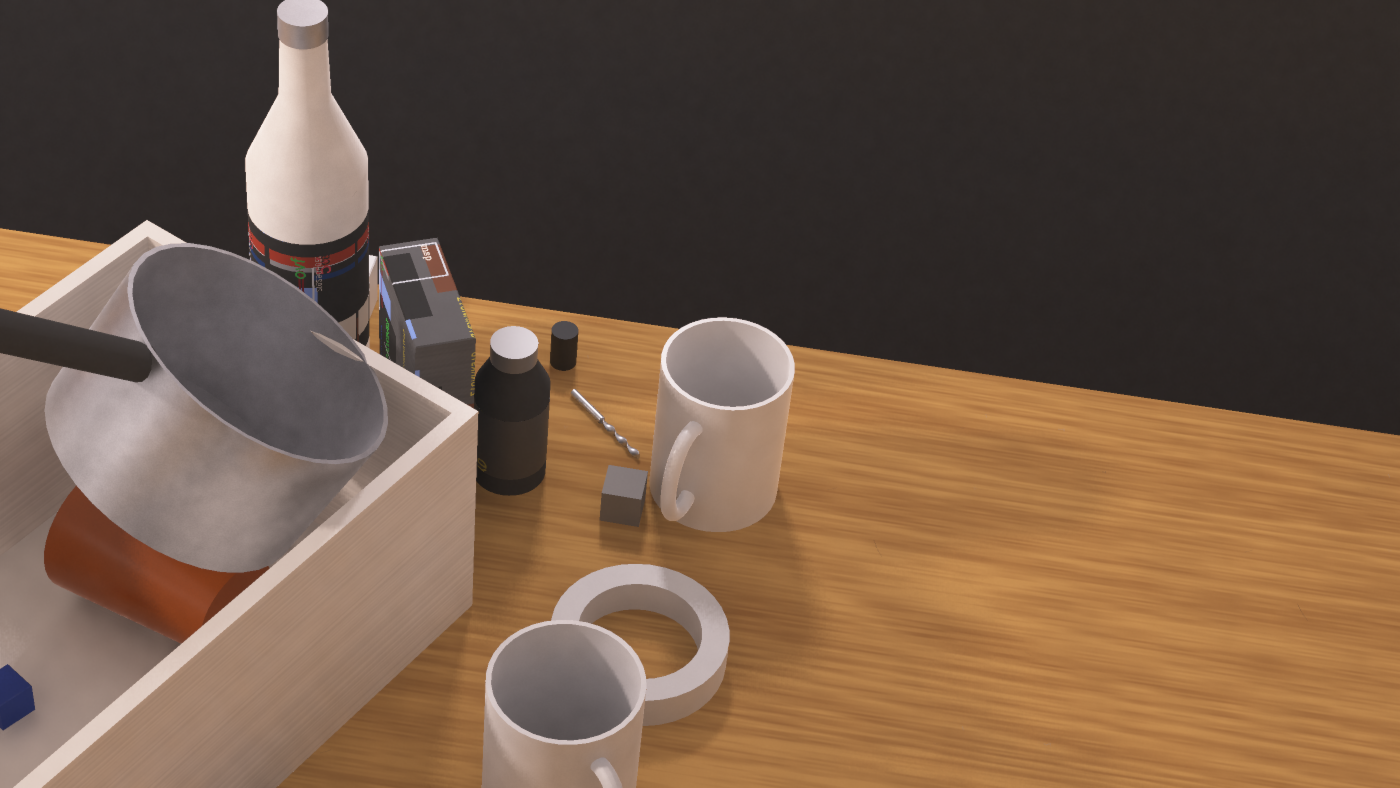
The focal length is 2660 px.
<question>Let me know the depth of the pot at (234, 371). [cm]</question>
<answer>Close to 159 cm.</answer>
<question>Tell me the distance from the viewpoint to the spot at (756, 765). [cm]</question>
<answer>Depth: 158 cm.</answer>
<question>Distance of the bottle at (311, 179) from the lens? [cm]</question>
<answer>I'd estimate 163 cm.</answer>
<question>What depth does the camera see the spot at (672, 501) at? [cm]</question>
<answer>Depth: 165 cm.</answer>
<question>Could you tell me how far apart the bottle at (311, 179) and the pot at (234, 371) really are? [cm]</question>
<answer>approx 13 cm</answer>
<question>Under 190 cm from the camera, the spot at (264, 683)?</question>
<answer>yes</answer>
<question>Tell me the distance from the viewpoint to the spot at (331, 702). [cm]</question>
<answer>Its depth is about 155 cm.</answer>
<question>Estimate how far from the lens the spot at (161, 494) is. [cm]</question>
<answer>Around 144 cm.</answer>
